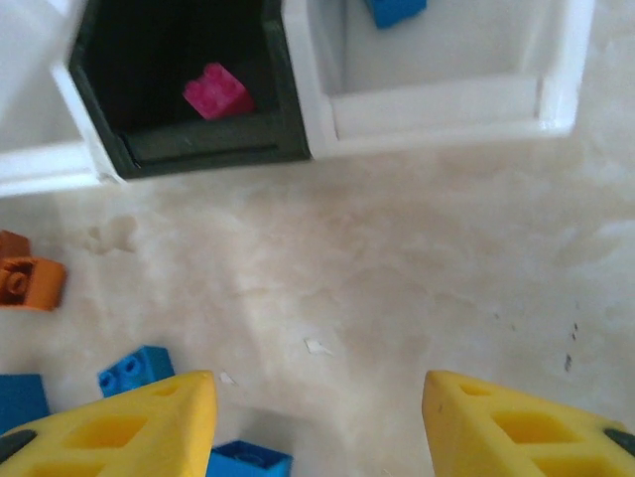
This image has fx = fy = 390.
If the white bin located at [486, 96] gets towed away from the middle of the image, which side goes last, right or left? Left.
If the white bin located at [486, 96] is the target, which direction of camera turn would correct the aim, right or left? Right.
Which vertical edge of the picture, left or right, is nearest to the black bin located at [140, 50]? Left.
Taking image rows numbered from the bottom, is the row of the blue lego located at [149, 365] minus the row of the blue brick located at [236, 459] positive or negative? Positive.
